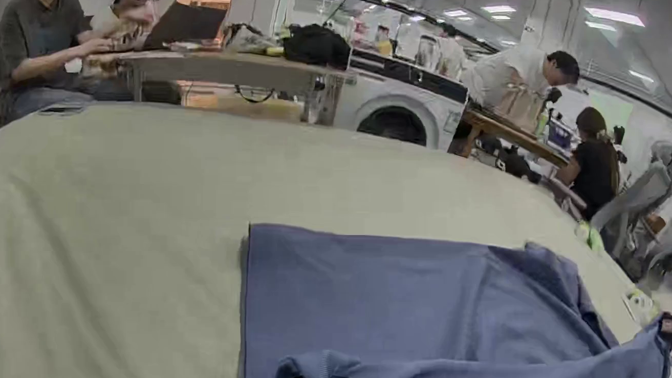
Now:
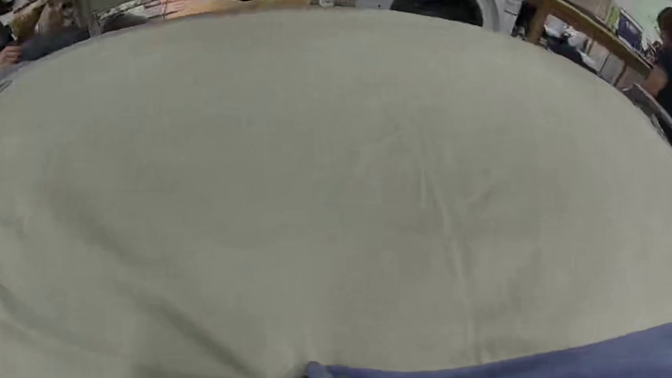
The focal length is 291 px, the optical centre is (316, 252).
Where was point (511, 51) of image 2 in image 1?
[431, 161]
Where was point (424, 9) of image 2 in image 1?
[383, 129]
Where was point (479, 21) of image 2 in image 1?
[423, 139]
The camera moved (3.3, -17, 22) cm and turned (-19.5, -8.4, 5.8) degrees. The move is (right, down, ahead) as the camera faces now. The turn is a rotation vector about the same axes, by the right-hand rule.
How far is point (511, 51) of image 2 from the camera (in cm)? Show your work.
Match in image 1: (431, 161)
Lens distortion: too large to triangulate
Depth ≈ 39.4 cm
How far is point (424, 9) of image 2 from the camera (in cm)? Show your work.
Match in image 1: (383, 129)
Lens distortion: too large to triangulate
Depth ≈ 68.5 cm
